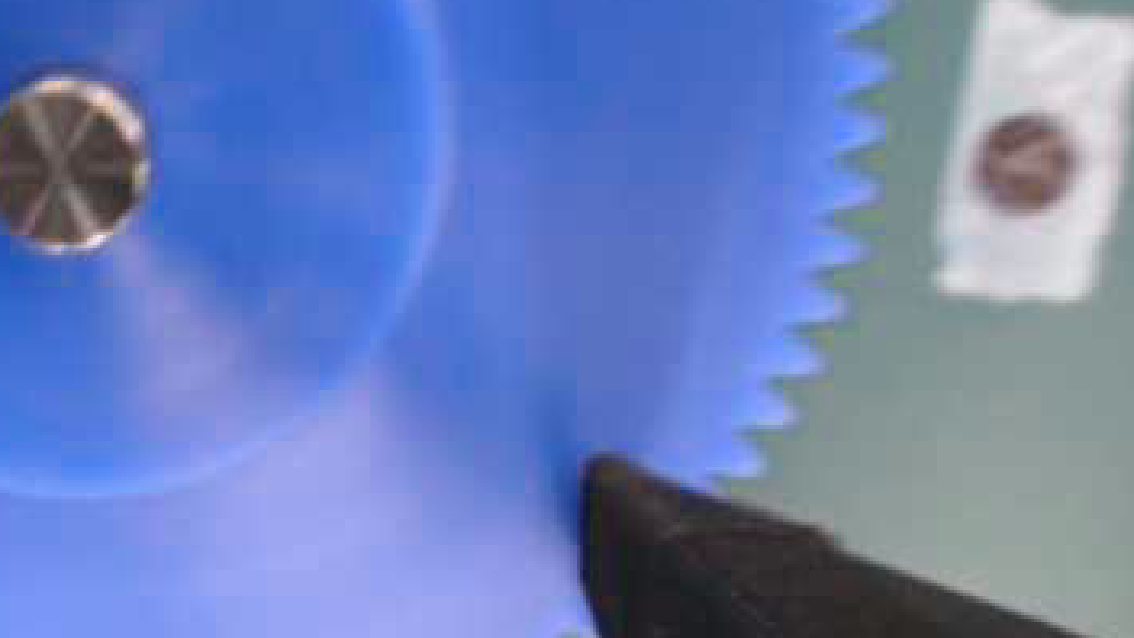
Edge to edge, how wide is the small white tag at (1038, 153)? (in inches) Just the number. -> 0.8
Determine the length of the small white tag at (1038, 153). (in inches) Just the number. -> 1.3
